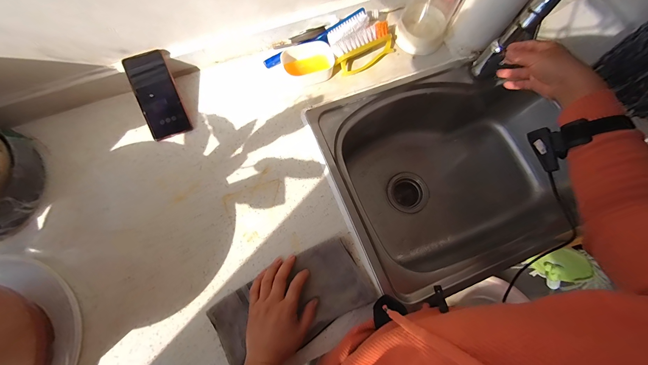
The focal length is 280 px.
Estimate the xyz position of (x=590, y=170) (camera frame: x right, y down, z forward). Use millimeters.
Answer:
(359, -16, 373)

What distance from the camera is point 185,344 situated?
0.442m

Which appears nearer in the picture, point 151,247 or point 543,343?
point 543,343

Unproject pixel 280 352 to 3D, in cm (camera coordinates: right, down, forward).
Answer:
(-6.3, 24.5, 39.9)

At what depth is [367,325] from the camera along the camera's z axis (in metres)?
0.417

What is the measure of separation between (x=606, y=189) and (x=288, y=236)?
0.456 m

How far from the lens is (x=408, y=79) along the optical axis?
0.597m

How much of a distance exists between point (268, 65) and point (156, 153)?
0.937ft

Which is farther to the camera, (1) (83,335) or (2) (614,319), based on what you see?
(1) (83,335)

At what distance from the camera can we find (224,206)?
51.0 centimetres

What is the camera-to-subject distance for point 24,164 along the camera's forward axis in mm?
475

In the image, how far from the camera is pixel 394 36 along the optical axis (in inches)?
24.35

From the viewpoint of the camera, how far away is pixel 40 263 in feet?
1.481

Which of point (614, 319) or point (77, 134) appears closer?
point (614, 319)

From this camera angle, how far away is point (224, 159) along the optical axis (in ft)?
1.754

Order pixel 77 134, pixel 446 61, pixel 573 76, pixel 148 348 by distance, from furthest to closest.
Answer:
pixel 446 61 > pixel 77 134 > pixel 148 348 > pixel 573 76

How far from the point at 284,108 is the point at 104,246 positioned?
40.8 cm

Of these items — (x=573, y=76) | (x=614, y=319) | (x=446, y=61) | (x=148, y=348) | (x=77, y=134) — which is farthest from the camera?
(x=446, y=61)

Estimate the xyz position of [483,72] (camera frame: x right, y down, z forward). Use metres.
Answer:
(0.339, -0.233, 0.588)

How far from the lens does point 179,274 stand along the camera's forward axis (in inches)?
18.42

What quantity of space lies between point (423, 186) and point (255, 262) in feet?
1.544

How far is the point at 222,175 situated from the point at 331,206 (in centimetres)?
21.6

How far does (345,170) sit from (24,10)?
54.5 cm
